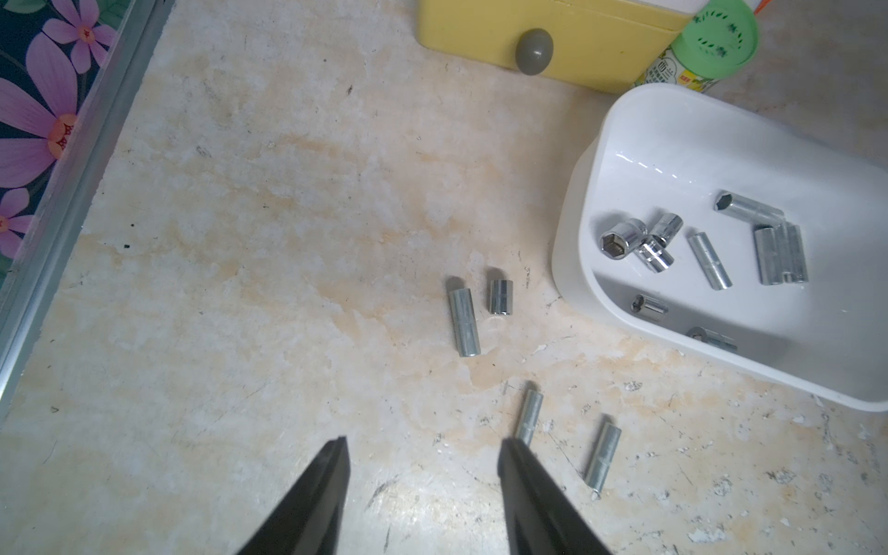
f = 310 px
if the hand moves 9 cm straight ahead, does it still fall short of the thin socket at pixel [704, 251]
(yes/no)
yes
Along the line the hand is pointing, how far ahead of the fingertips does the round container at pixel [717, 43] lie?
about 23.2 cm
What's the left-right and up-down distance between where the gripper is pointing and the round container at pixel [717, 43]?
right 22.4 cm, up 13.2 cm
